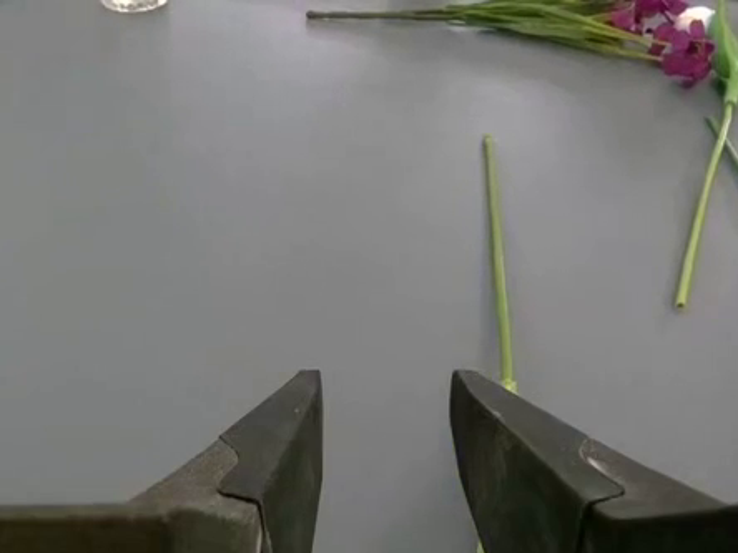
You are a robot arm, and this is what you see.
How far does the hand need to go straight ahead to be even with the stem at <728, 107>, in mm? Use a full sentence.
Along the gripper's pointing direction, the stem at <728, 107> lies ahead of the fingertips by 291 mm.
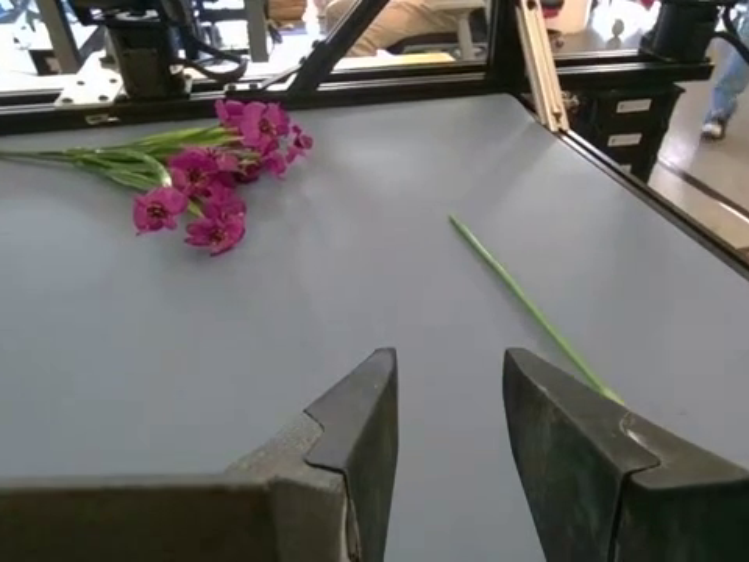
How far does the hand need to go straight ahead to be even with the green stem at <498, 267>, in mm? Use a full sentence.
Along the gripper's pointing direction, the green stem at <498, 267> lies ahead of the fingertips by 191 mm.
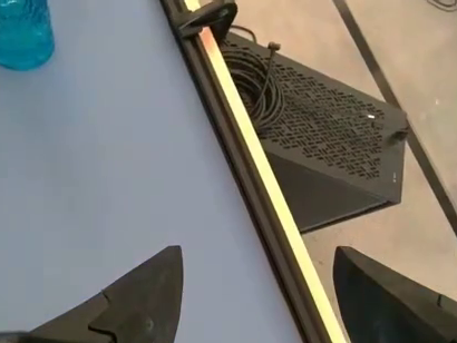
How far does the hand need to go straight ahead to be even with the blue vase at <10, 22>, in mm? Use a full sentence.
Along the gripper's pointing direction, the blue vase at <10, 22> lies ahead of the fingertips by 211 mm.
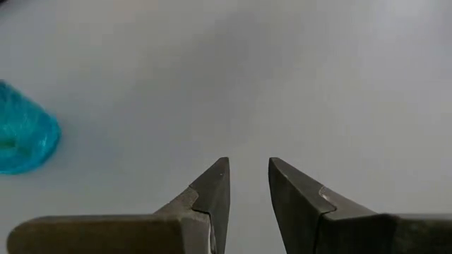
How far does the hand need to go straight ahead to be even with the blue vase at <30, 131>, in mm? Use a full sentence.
Along the gripper's pointing direction, the blue vase at <30, 131> lies ahead of the fingertips by 81 mm.
